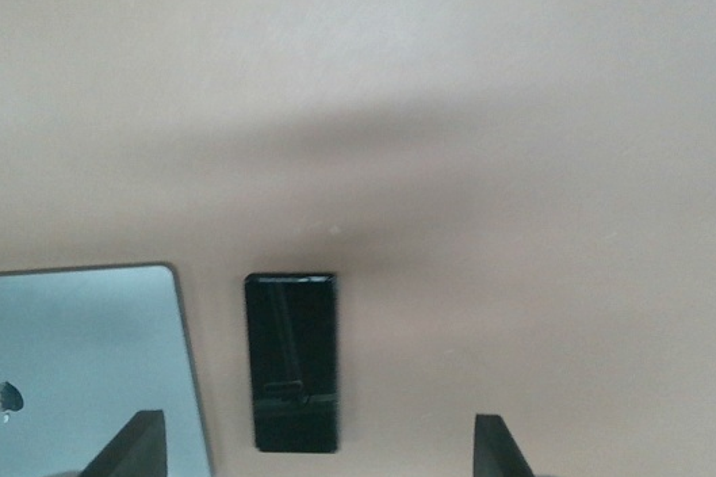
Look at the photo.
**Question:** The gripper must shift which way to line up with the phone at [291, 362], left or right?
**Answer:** left

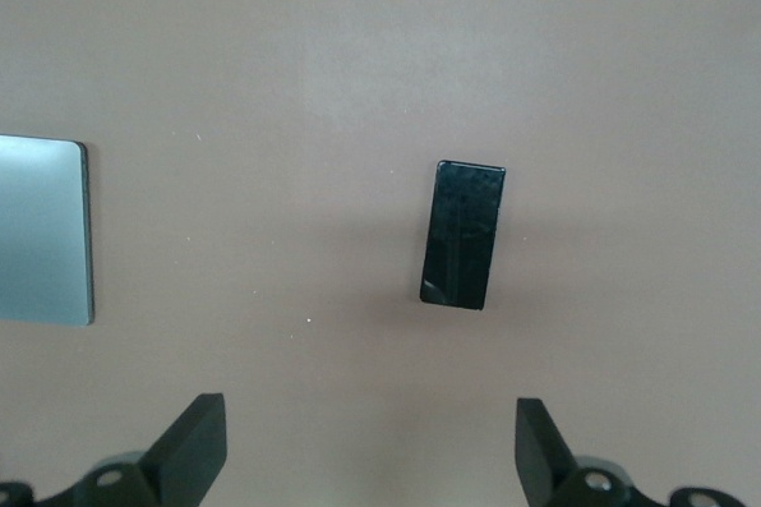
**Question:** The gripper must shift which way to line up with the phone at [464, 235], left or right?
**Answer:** right

